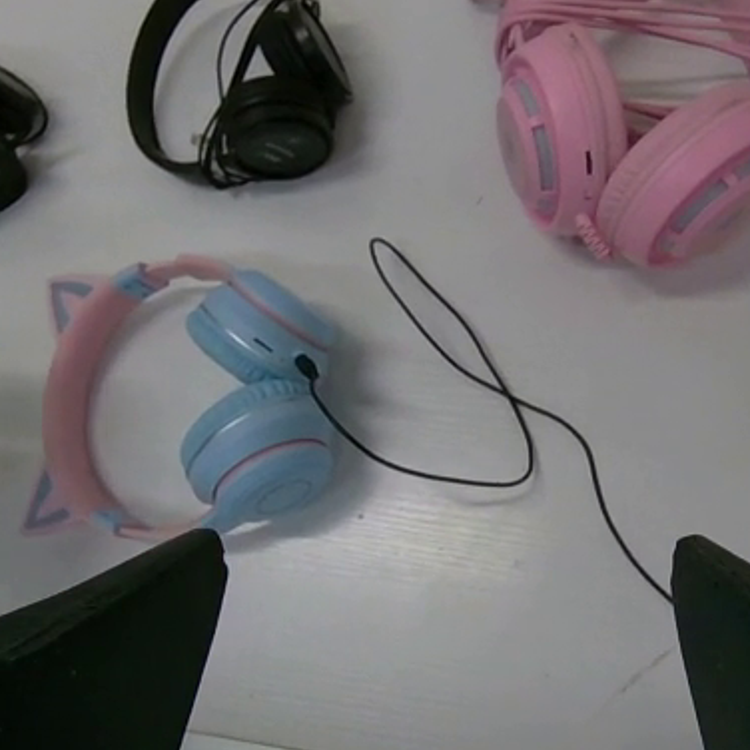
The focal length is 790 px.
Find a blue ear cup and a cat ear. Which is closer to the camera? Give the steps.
Blue ear cup: at (260, 449), depth ≈ 40.8 cm
Cat ear: at (68, 290), depth ≈ 54.2 cm
Depths: 40.8 < 54.2
Closer: blue ear cup
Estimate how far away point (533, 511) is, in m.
0.44
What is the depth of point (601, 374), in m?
0.45
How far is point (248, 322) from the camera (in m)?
0.42
